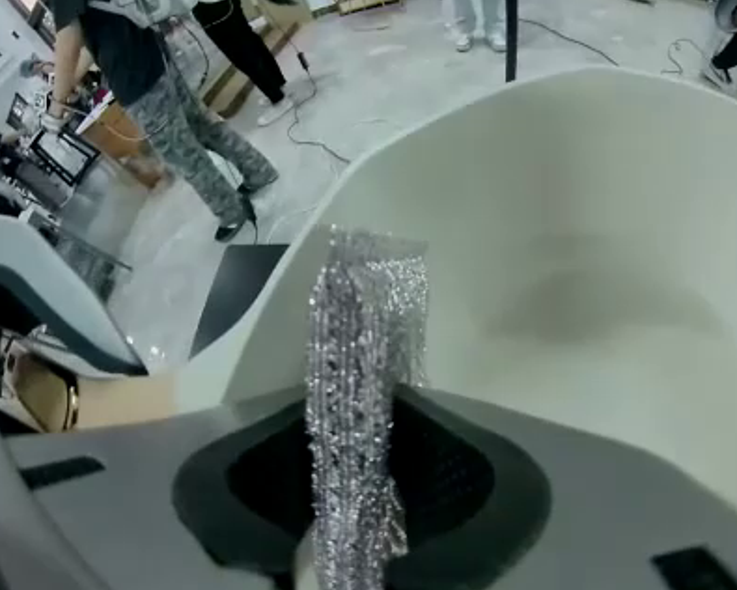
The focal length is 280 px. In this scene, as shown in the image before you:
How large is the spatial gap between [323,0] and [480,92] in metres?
2.681

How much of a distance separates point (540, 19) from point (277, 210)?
238.5 centimetres

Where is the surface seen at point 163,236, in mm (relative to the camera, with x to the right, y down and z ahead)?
(-1443, -366, 1698)

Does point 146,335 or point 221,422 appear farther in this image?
point 146,335

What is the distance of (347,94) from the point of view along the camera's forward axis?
1557mm

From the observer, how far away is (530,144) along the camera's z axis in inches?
4.01

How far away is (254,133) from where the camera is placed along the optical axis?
1743 millimetres

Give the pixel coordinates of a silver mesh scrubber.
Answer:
[362,374]

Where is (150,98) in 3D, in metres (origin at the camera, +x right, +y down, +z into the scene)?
(-0.826, -0.692, 0.731)

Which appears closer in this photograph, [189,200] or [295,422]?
[295,422]

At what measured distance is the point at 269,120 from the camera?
1736 mm

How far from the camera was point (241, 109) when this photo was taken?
1961 millimetres

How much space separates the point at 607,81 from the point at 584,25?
2532 millimetres

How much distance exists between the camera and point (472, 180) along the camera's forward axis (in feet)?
0.368

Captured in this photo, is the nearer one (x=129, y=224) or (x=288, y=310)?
(x=288, y=310)

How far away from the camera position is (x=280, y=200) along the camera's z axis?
1.400 meters

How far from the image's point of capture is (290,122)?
1.642m

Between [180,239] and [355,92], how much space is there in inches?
59.31
